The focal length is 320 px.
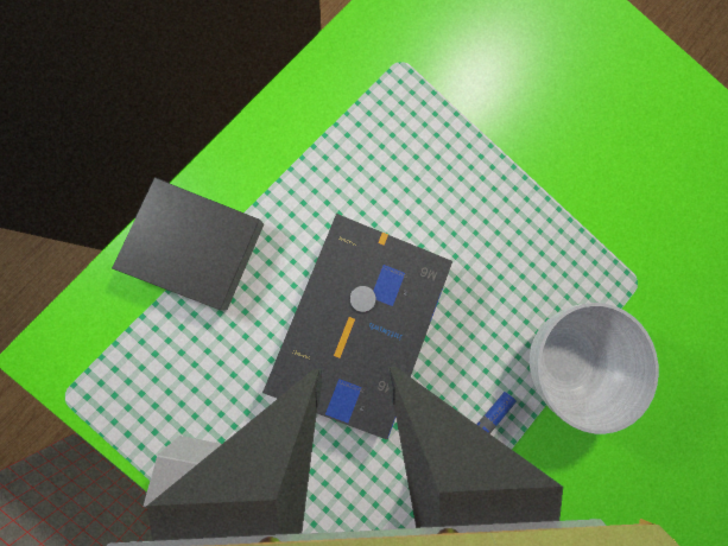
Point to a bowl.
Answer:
[594,367]

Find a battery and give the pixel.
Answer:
(497, 412)

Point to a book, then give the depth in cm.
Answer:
[355,332], 29.2 cm

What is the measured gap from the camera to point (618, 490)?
33.5cm

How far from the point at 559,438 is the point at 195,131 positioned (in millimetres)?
843

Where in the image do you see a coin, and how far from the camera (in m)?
(362,298), 0.294 m

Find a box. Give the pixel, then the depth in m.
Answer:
(189, 245), 0.295 m

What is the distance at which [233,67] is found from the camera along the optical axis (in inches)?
26.63

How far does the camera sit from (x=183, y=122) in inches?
26.38

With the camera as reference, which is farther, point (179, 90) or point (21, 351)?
point (179, 90)

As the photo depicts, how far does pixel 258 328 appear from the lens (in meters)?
0.31

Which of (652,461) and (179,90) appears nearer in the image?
(652,461)

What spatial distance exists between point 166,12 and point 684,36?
179.0 cm

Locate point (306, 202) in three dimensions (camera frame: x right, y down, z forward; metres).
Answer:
(-0.058, -0.072, 0.330)

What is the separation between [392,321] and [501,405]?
140mm

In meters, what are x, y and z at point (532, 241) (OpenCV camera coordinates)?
(0.181, -0.034, 0.350)

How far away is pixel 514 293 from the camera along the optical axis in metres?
0.34

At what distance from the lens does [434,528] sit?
6.6cm

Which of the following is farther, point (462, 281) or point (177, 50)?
point (177, 50)

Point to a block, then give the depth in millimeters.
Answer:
(176,463), 260 millimeters

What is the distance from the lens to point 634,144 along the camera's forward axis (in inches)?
14.68

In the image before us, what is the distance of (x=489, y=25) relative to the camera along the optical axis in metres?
0.37

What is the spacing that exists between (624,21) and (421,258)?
15.15 inches
